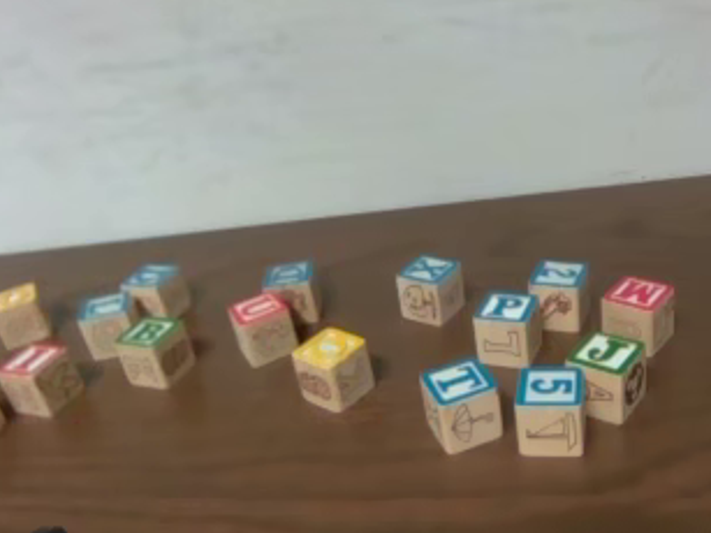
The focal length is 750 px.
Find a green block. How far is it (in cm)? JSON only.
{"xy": [607, 353], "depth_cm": 36.4}
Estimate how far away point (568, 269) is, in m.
0.439
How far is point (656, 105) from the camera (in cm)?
58.2
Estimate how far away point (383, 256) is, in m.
0.555
